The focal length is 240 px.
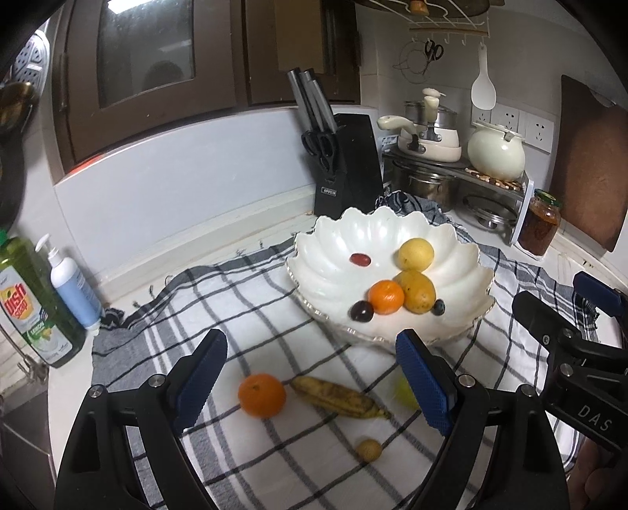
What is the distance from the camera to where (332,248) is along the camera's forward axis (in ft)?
1.29

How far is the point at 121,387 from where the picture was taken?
0.709 feet

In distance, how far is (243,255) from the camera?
42.6 cm

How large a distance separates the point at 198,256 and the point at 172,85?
341 mm

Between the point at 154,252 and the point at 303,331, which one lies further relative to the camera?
the point at 154,252

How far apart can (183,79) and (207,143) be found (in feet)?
0.47

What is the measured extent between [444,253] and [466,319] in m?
0.16

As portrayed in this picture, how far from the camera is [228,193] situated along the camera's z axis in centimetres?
44.4

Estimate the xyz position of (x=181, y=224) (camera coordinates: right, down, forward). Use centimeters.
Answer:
(-24.8, -8.0, 40.8)

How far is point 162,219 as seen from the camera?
1.239 feet

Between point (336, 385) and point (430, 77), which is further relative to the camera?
point (430, 77)

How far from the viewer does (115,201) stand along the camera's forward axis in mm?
301

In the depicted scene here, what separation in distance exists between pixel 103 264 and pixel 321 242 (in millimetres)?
409

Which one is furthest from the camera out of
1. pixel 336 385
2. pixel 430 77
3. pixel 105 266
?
pixel 430 77

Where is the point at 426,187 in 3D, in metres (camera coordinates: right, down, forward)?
(0.282, -0.193, 0.520)

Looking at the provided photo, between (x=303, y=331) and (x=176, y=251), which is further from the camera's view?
(x=176, y=251)

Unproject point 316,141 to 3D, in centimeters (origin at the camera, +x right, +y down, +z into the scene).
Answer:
(0.9, -24.1, 42.3)

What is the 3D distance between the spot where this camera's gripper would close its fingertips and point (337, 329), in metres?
0.10

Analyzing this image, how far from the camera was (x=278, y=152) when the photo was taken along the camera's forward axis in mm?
465

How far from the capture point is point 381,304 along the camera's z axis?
289 millimetres

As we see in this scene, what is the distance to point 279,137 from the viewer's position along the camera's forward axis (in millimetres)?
448

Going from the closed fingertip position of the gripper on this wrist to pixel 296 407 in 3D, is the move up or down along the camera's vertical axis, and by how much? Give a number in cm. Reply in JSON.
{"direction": "down", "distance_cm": 11.1}

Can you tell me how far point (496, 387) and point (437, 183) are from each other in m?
0.47

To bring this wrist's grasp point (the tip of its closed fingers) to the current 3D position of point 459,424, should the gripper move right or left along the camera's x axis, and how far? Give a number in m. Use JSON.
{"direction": "right", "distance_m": 0.043}

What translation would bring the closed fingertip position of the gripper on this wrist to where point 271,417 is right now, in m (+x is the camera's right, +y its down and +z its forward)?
(-0.041, 0.119, 0.080)

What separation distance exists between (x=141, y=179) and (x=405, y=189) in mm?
585

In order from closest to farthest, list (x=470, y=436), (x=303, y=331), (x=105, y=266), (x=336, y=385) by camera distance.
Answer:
(x=470, y=436)
(x=336, y=385)
(x=303, y=331)
(x=105, y=266)
